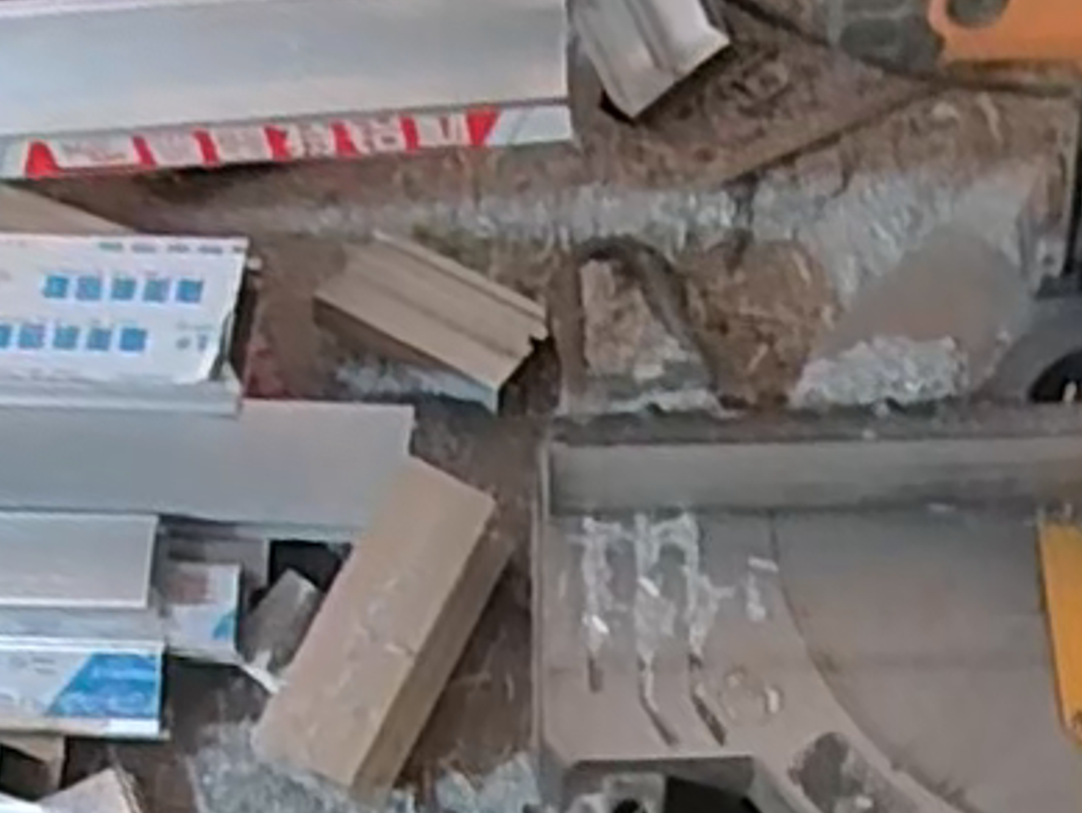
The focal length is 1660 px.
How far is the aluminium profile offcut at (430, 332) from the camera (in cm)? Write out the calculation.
Opposite edges: (340, 263), (522, 369)
Physical size ≈ 10.7 cm
Size in pixels = √((522 − 340)² + (369 − 263)²) = 211 px
Depth = focal length × physical size ÷ size in pixels = 1660 × 10.7 ÷ 211 = 84.2 cm
